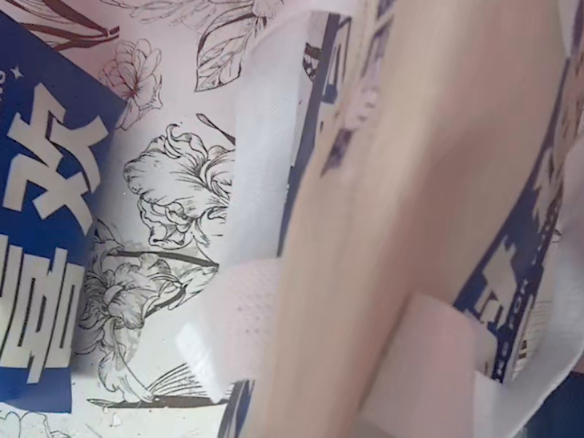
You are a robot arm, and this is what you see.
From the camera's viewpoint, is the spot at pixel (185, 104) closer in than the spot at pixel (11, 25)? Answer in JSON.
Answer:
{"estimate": false}
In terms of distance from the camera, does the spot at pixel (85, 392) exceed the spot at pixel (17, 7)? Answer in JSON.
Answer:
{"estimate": false}
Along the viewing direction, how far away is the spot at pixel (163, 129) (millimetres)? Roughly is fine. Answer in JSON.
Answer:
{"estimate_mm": 381}
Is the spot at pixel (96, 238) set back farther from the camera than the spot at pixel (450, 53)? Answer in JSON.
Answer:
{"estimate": true}
